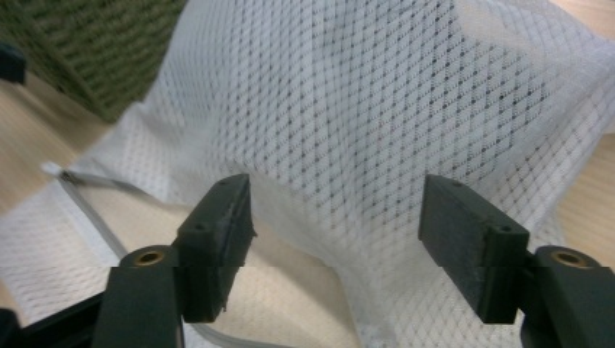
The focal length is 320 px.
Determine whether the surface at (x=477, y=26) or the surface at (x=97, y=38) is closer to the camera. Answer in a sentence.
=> It looks like the surface at (x=477, y=26) is nearer.
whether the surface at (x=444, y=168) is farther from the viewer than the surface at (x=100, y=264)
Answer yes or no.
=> No
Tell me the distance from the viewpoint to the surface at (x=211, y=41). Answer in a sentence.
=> I'd say 18.7 centimetres.
